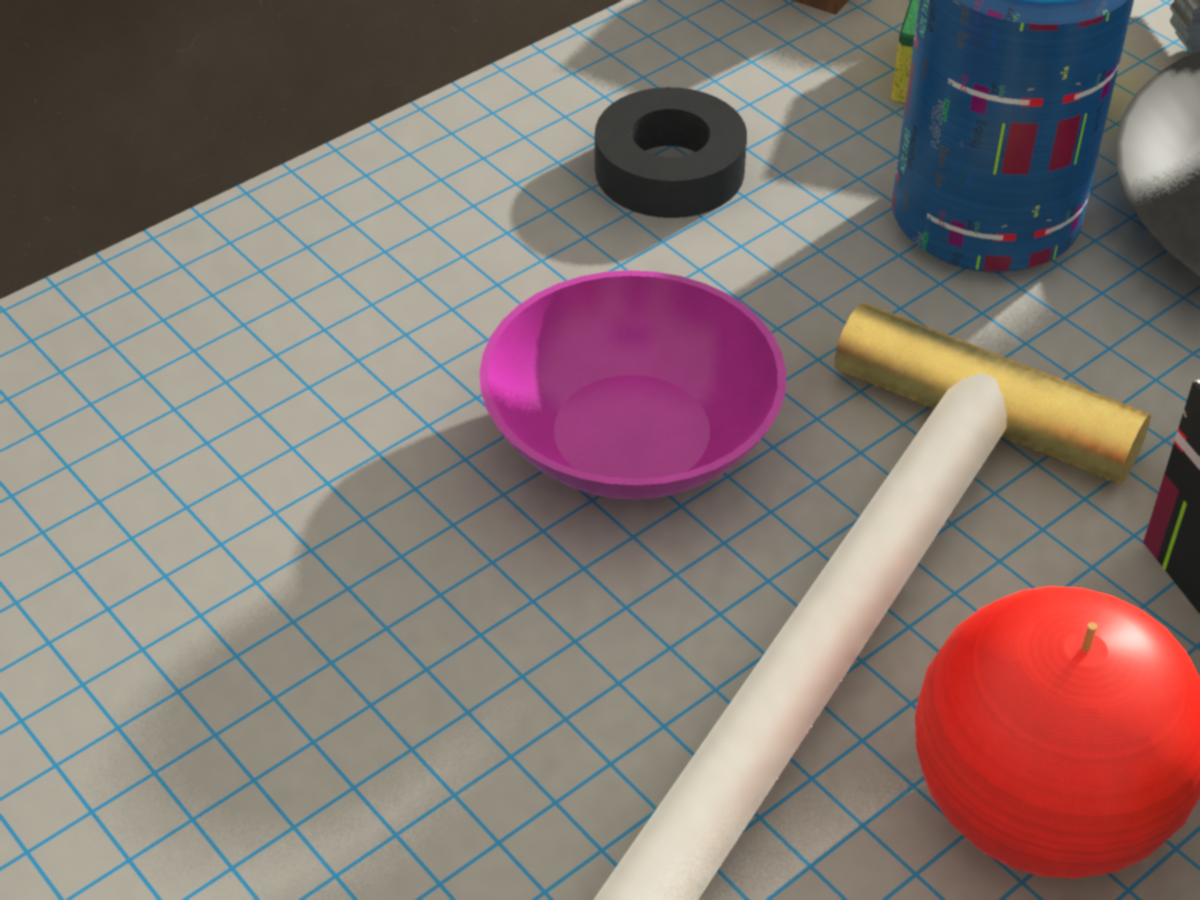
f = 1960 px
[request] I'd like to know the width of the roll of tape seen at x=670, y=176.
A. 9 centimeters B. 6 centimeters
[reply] B. 6 centimeters
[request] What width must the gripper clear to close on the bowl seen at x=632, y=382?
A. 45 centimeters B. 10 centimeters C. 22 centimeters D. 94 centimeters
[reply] B. 10 centimeters
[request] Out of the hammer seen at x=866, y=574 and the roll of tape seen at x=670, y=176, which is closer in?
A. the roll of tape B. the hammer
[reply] B. the hammer
